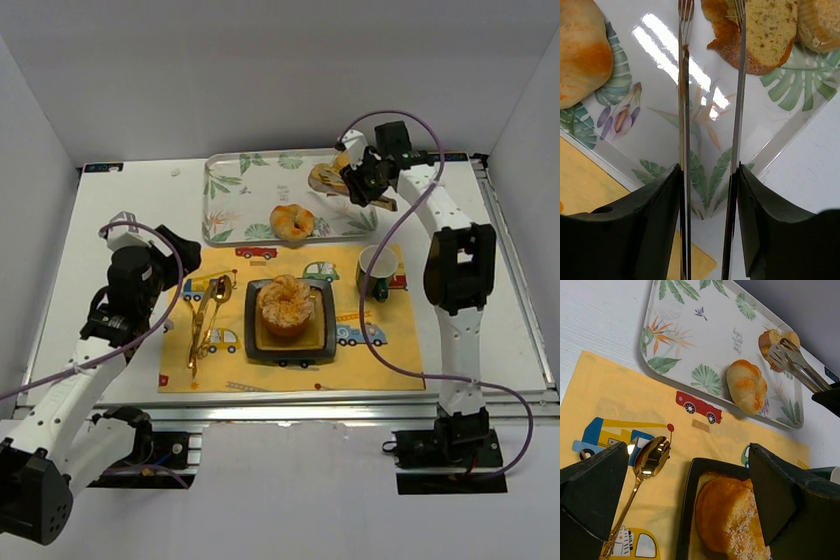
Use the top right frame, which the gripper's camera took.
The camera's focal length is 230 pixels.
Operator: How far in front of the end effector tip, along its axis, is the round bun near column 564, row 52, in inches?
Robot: Roughly 2.8 inches.
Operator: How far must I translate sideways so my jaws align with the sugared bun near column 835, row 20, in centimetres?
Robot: About 9.9 centimetres to the right, I think.
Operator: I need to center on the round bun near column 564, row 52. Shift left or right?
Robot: Left, that's it.
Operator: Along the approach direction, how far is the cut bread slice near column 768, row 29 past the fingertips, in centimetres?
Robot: Approx. 10.9 centimetres.
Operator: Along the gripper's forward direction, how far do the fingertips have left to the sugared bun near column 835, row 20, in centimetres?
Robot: Approximately 11.0 centimetres.
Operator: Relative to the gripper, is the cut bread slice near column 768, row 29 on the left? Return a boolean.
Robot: false
